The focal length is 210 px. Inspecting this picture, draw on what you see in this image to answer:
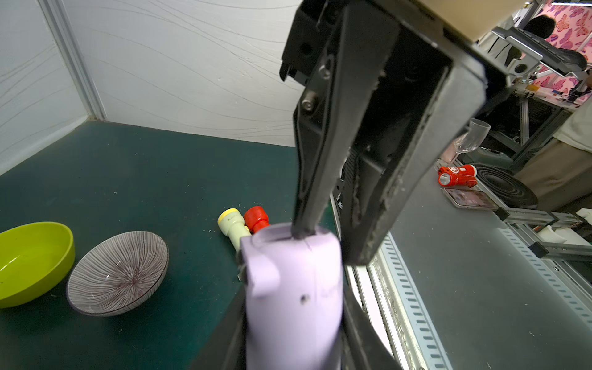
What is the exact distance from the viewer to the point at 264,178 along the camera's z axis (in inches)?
22.01

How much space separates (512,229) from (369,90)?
30.40 inches

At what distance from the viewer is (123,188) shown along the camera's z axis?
1.491ft

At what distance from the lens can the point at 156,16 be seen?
1.764 feet

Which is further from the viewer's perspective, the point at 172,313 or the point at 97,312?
the point at 172,313

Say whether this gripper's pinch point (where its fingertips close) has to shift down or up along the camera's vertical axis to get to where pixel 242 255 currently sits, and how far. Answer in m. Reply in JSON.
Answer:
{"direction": "up", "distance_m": 0.023}

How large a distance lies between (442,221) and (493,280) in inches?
5.74

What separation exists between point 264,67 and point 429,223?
60.4 cm

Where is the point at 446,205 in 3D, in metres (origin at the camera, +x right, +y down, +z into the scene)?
(0.441, 0.072, 0.597)

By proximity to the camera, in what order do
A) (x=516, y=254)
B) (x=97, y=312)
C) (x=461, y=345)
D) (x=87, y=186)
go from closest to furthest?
(x=97, y=312) → (x=461, y=345) → (x=87, y=186) → (x=516, y=254)

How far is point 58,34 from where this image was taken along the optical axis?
0.538 meters

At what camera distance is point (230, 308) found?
0.080m

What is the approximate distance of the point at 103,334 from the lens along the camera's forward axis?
273 millimetres

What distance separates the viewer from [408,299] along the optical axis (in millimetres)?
373

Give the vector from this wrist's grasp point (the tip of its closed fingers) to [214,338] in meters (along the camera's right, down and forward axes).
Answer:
(-0.025, -0.003, -0.029)

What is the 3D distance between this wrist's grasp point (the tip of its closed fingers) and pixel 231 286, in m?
0.292

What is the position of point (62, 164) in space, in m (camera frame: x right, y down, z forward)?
(-0.531, -0.029, 0.477)

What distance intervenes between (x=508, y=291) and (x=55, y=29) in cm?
120.2

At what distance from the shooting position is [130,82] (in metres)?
0.632

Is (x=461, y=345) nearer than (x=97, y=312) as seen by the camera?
No

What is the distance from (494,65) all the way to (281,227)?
0.104m

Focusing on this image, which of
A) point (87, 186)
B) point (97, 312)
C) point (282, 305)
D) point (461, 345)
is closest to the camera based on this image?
point (282, 305)

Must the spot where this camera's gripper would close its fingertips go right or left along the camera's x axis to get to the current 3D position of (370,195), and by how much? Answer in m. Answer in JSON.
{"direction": "right", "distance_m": 0.033}

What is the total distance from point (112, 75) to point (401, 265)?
90.7 centimetres

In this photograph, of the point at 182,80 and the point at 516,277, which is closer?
the point at 516,277

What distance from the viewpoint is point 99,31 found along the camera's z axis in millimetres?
555

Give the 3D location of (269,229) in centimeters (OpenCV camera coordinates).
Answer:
(-0.9, 1.9, 8.5)
